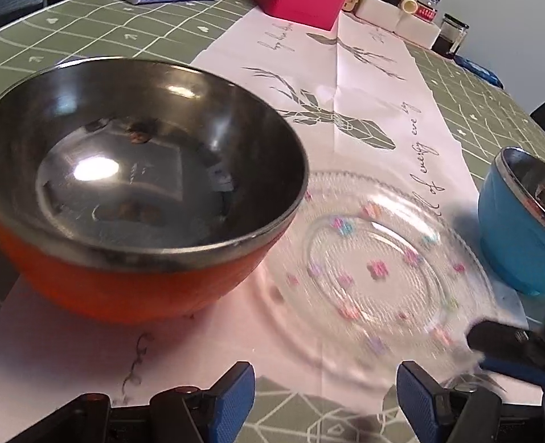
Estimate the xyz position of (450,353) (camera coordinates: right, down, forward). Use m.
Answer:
(0.098, 0.072, 0.212)

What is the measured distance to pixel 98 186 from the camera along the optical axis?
17.3cm

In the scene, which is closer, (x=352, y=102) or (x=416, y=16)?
(x=352, y=102)

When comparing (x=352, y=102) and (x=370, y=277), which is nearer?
(x=370, y=277)

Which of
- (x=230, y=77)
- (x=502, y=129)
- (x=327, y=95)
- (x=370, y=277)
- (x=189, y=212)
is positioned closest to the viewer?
(x=189, y=212)

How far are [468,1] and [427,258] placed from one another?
0.91 m

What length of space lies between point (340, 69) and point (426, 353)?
39.2cm

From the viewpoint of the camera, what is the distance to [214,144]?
0.633 feet

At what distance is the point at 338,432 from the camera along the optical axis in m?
0.16

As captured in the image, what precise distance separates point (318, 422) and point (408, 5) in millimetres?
931

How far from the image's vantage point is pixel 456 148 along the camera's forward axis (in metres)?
0.45

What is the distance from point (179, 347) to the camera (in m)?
0.17

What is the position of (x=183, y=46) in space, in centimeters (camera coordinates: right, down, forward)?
(-9.5, -18.2, 40.9)

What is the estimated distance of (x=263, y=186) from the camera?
176mm

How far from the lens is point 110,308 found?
0.12 meters

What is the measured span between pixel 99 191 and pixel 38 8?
423 mm

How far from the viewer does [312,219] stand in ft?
0.85

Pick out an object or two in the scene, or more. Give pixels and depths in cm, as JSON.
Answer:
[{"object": "orange bowl", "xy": [142, 187], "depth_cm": 18.2}]
